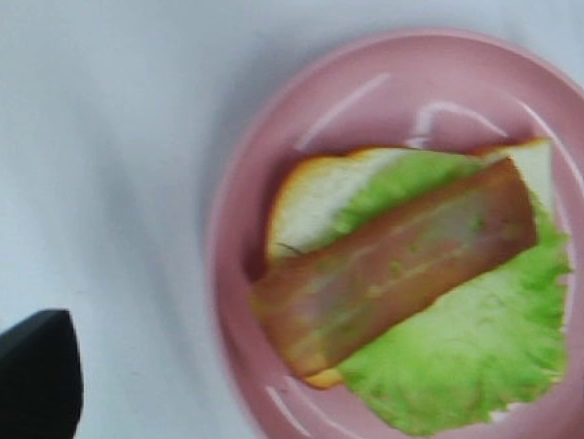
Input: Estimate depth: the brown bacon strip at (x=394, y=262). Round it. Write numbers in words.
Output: Twenty-six centimetres.
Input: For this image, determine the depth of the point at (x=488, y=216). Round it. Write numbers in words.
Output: Twenty-seven centimetres.
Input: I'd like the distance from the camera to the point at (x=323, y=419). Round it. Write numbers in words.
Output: Twenty-nine centimetres.
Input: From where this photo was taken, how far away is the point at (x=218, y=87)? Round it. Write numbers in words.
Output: Twenty-eight centimetres.
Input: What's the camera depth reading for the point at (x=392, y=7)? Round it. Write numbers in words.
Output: Thirty centimetres.
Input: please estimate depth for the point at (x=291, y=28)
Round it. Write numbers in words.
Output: Twenty-nine centimetres.
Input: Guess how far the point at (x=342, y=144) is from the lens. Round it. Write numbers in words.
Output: Twenty-nine centimetres.
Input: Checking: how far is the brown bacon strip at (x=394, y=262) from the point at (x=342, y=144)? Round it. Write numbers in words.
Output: Six centimetres.
